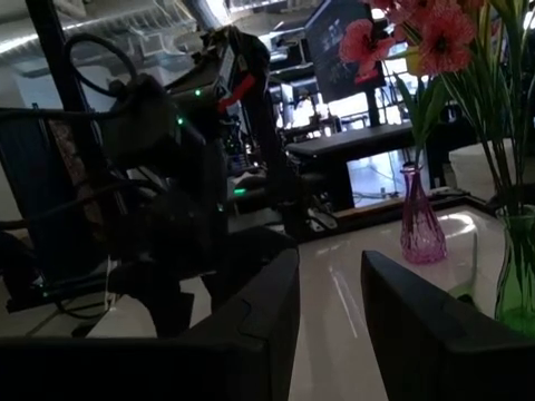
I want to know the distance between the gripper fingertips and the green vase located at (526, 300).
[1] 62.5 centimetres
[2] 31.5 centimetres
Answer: 2
